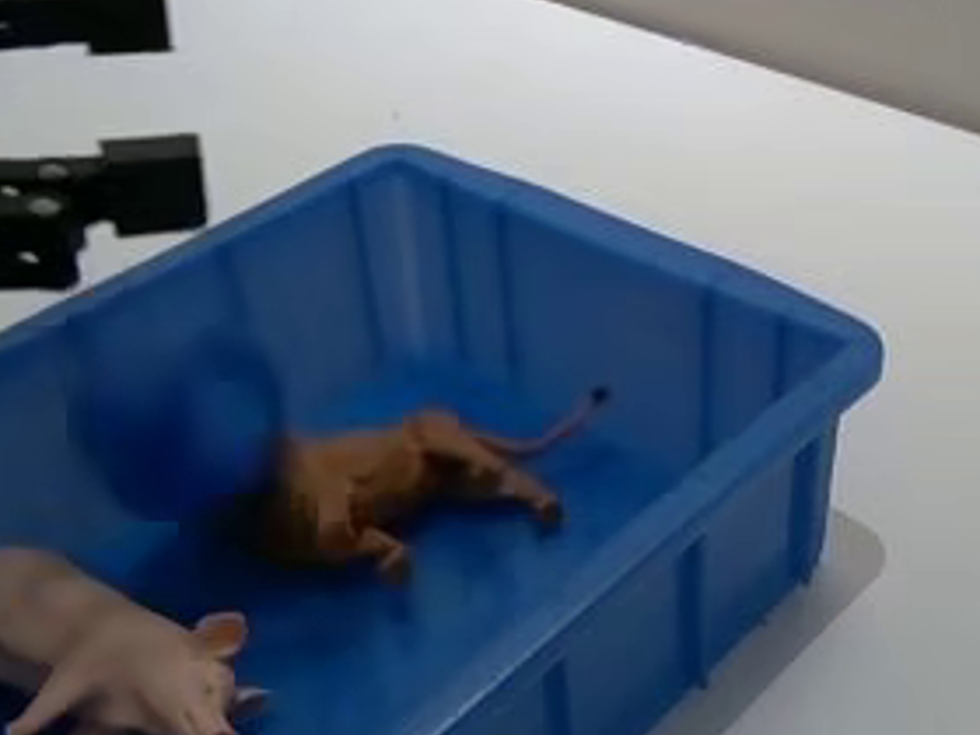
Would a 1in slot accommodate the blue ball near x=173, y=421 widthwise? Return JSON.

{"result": false}

